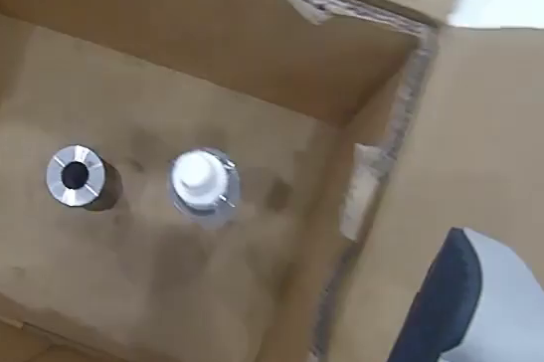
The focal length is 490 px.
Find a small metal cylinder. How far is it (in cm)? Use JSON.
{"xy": [77, 176], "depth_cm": 31.8}
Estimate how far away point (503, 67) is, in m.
0.182
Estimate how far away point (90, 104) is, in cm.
36.5
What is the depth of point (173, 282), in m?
0.356
